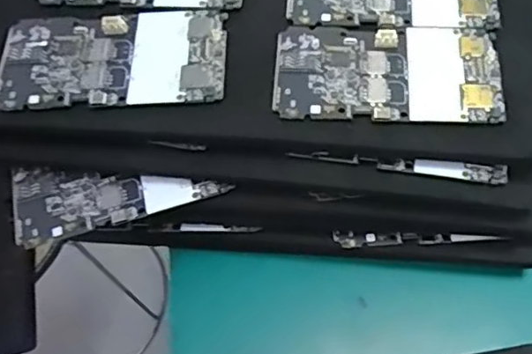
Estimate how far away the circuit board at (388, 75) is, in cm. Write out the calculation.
Opposite edges: (274, 75), (502, 78)
Physical span: about 13.3 cm
Span in the image = sqrt((502 - 274)^2 + (78 - 75)^2) = 228 px
Focal length: about 560 px
Depth = focal length * physical span / span in the image = 560 * 13.3 / 228 = 32.7 cm
